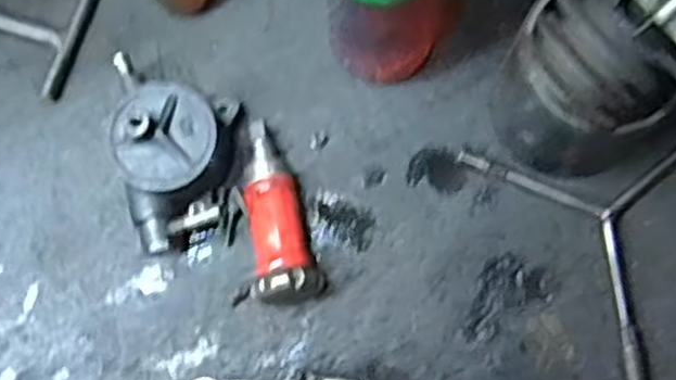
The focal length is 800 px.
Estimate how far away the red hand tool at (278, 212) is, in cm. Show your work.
Edges: (263, 120), (279, 304)
Actual span across the line of sight ≈ 13.3 cm
Span in the image = sqrt((279 - 263)^2 + (304 - 120)^2) = 185 px
Distance = focal length * actual span / span in the image = 800 * 13.3 / 185 = 57.5 cm
